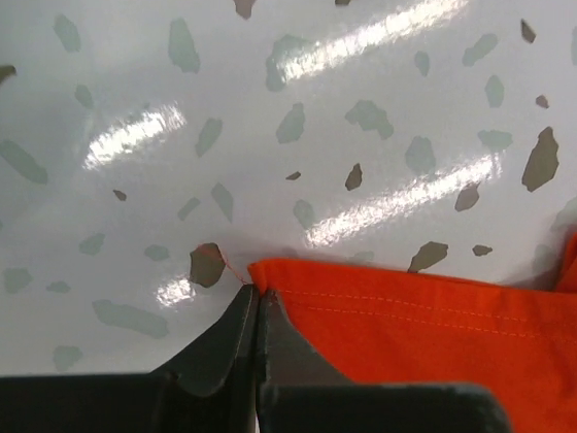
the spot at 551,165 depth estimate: 162 millimeters
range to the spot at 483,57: 147 millimeters
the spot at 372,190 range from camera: 157 millimeters
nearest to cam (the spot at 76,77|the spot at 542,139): The spot at 76,77
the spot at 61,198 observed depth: 145 millimeters
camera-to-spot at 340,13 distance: 138 millimeters
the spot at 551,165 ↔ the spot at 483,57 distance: 53 millimeters
